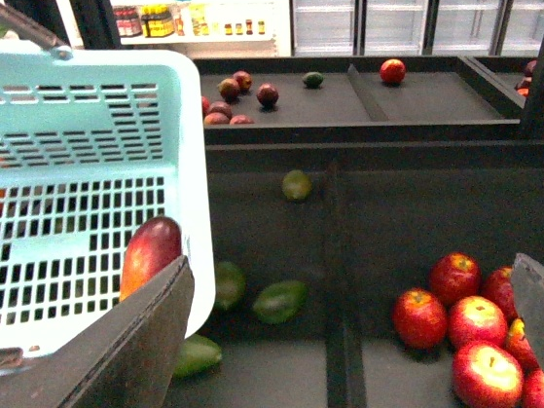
Input: How wide is the avocado at (280,302), so I know how far to open the claw?
Output: 5.8 centimeters
Input: Estimate how far from the lens the divider at (336,281) is.
Output: 64.3 centimeters
Input: Figure out the length of the avocado at (280,302).
Output: 8.5 centimeters
Input: what is distance between the avocado at (280,302) and the divider at (336,281)
Output: 11.2 centimeters
